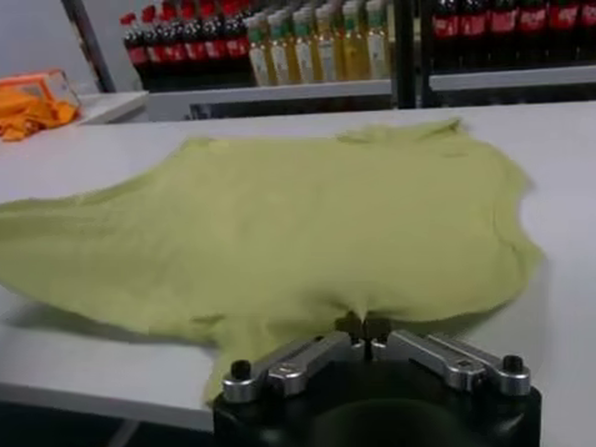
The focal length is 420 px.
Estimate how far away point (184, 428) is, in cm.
28.8
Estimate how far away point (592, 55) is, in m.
1.048
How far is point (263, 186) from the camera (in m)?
0.513
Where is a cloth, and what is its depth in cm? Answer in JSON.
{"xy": [269, 235], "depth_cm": 42.4}
